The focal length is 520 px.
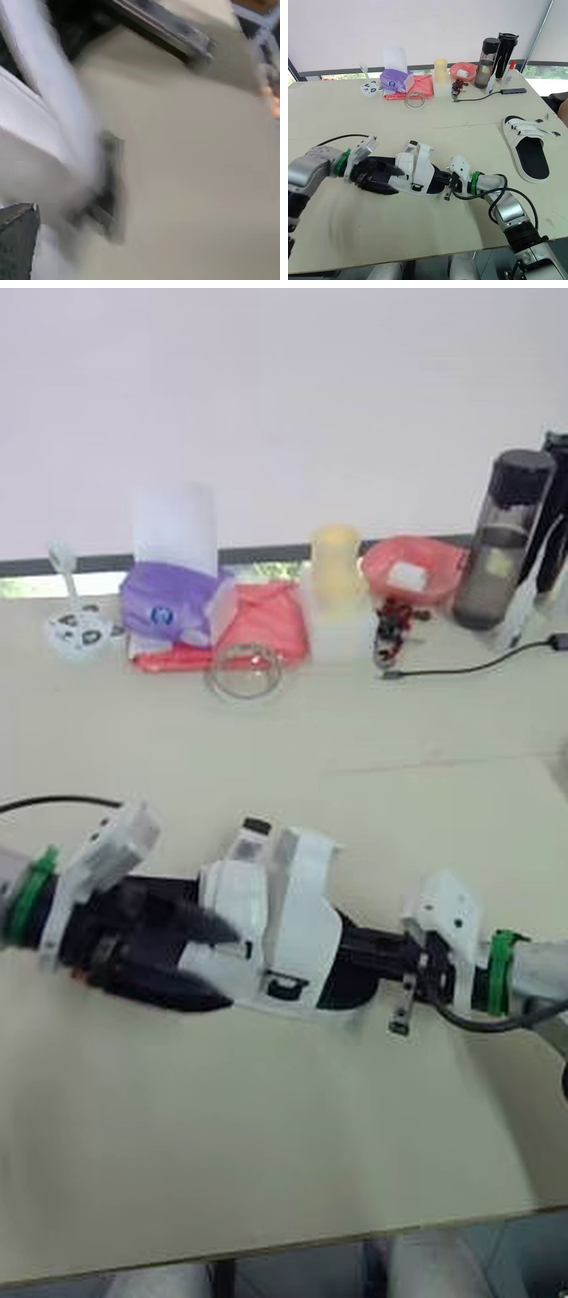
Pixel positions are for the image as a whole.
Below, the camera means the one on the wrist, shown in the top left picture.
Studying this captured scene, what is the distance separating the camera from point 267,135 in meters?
0.300

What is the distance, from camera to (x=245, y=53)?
14.14 inches

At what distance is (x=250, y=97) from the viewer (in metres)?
0.321

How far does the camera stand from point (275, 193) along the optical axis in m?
0.265

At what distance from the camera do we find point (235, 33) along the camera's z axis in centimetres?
37.3

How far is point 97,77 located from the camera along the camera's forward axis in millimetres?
259
